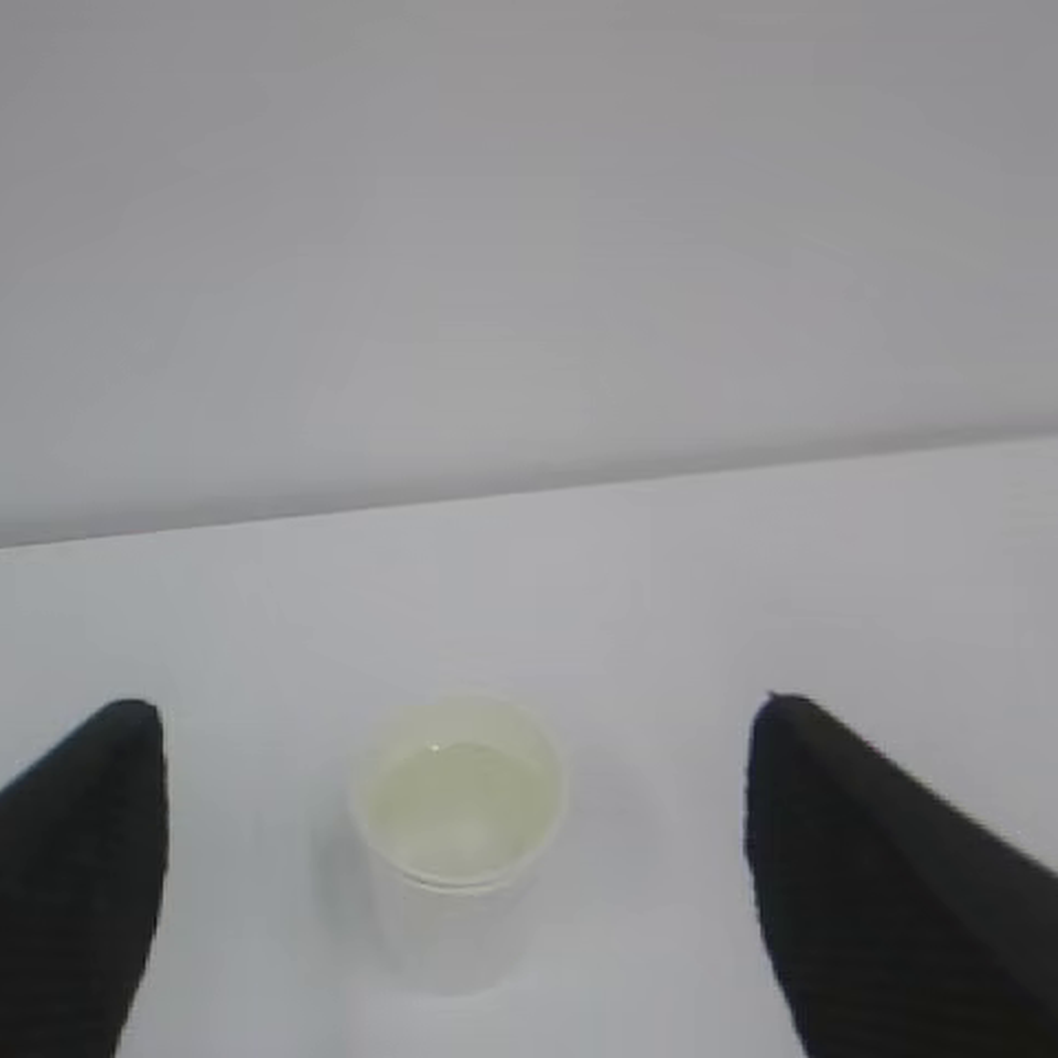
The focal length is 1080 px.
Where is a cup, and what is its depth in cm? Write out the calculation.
Location: (461, 783)
Edge pixels: (436, 704), (502, 974)
Apparent size = sqrt((502 - 436)^2 + (974 - 704)^2) = 278 px
True size ≈ 9.9 cm
Distance = focal length * true size / apparent size = 1080 * 9.9 / 278 = 38.5 cm
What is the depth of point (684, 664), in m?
0.511
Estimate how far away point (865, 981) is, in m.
0.092
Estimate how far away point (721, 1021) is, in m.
0.377
